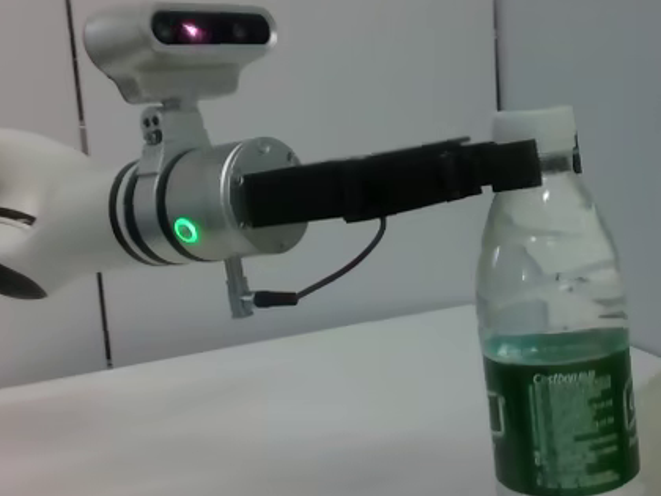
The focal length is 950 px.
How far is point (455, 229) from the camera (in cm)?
100.5
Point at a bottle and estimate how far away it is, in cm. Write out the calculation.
Pixel: (553, 318)
Edge pixels: (482, 342), (627, 327)
Size in the image = sqrt((627 - 482)^2 + (342 - 327)^2) = 146 px
True size ≈ 6.2 cm
Distance = focal length * true size / size in the image = 950 * 6.2 / 146 = 40.3 cm
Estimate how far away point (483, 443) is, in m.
0.647
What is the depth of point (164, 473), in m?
0.625
